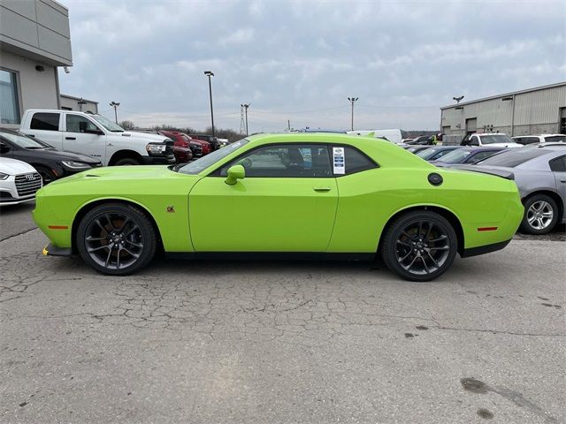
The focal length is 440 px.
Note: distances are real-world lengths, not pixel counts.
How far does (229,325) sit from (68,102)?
136ft

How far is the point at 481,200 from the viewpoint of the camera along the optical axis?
4336 millimetres

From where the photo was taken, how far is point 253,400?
8.04 feet

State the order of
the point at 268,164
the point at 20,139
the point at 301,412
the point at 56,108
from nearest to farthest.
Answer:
the point at 301,412 → the point at 268,164 → the point at 20,139 → the point at 56,108

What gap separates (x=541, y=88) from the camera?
40.1m

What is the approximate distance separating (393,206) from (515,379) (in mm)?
1936

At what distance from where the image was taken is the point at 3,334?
312cm

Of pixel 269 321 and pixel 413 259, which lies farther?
pixel 413 259

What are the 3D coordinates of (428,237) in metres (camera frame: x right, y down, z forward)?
(1.47, 0.25, 4.41)

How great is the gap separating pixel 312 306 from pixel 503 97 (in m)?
50.3

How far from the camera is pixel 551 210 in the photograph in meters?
6.93

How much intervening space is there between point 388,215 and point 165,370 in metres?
2.54

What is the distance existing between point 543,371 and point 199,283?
2865 millimetres

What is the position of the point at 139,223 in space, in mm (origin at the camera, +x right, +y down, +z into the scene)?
(-1387, 107, 4219)

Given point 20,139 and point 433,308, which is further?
point 20,139

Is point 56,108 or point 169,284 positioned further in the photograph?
point 56,108

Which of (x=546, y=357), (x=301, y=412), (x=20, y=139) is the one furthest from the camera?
(x=20, y=139)

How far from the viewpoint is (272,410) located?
2.37 metres

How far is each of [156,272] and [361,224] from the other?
2145mm

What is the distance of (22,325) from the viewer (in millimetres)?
3271

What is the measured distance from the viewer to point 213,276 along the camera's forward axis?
14.6 feet

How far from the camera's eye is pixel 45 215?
422 cm

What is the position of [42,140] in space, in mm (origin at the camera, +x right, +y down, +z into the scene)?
(-5967, -1763, 10820)
